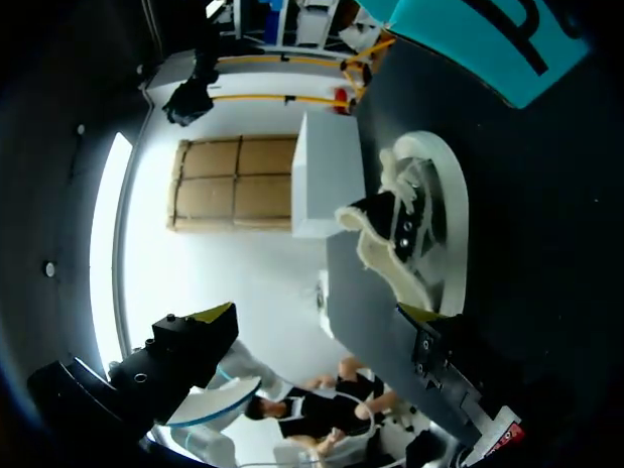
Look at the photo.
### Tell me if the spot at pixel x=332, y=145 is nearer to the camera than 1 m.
yes

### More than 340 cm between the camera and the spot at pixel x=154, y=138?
no

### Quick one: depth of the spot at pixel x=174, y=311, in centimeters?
144.9 cm

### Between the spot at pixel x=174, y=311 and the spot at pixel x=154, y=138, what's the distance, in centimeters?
172.1 cm

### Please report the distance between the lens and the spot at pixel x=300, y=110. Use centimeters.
186.4 cm

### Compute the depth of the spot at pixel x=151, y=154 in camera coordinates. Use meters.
1.594 m

